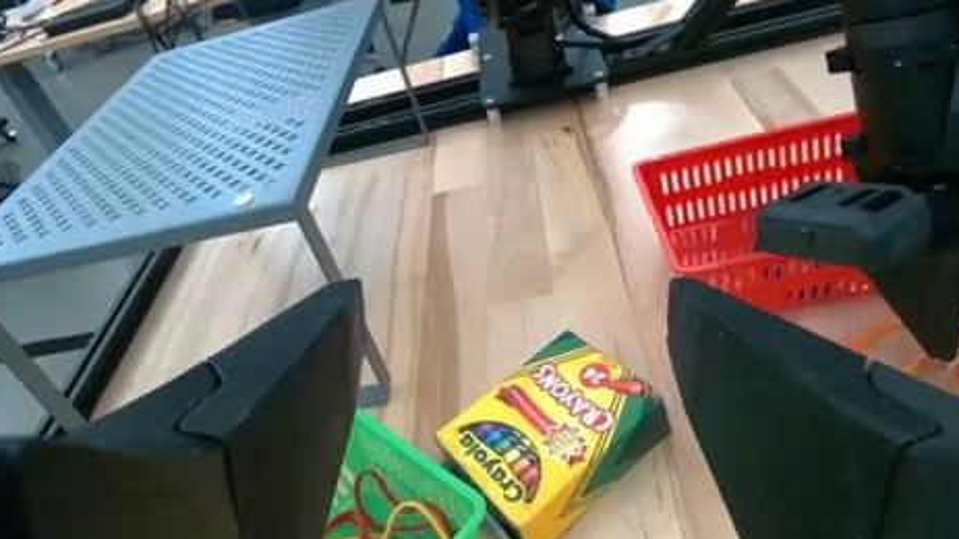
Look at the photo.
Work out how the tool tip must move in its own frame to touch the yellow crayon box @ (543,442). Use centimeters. right by 3.1, down by 17.0 and forward by 17.2
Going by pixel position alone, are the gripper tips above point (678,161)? no
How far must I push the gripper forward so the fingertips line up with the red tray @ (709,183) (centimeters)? 32.5
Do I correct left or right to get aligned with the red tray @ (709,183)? right
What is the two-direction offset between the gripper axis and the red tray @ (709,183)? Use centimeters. right by 15.5 and down by 8.8
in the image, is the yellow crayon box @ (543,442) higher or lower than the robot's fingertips lower
